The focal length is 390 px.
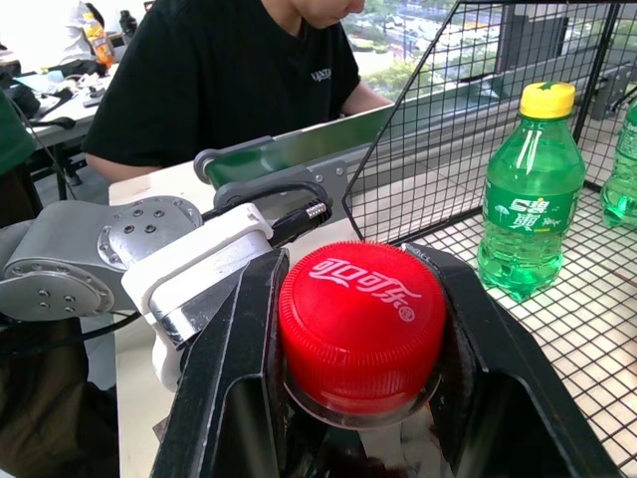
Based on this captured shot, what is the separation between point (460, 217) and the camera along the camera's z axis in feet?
1.287

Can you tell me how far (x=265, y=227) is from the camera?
0.142m

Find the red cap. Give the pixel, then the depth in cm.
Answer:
(360, 323), 6.6 cm

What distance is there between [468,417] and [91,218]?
21.8 centimetres

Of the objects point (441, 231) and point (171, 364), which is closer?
point (171, 364)

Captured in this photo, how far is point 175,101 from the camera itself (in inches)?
24.76

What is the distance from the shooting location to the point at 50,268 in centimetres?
19.6

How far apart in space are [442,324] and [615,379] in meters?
0.255

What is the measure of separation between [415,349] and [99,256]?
0.609 ft

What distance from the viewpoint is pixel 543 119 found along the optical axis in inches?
9.33

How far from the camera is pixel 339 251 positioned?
0.079 meters

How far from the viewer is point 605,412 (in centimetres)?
23.1

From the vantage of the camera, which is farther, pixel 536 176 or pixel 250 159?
pixel 250 159

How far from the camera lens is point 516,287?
0.299 meters

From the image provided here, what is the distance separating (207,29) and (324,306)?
26.41 inches

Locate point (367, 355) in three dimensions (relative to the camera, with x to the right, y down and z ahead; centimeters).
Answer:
(0.9, 1.9, 6.3)

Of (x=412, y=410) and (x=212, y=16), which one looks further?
(x=212, y=16)

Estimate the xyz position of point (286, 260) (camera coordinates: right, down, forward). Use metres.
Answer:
(-0.006, 0.005, 0.088)
